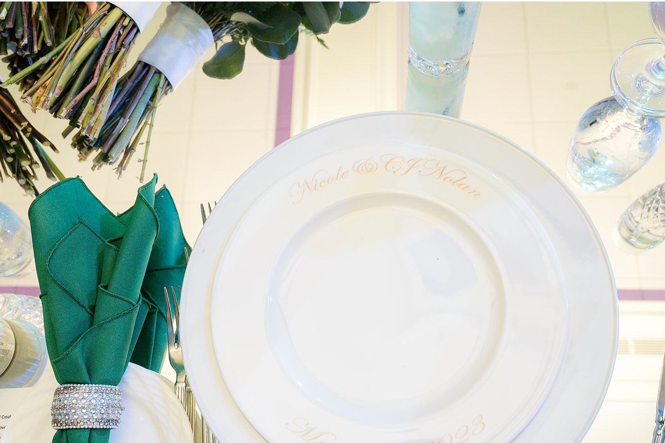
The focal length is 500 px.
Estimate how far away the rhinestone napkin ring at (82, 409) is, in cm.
34.6
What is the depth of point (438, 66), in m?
0.467
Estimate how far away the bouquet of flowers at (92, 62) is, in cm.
43.6
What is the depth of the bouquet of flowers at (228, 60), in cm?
51.3
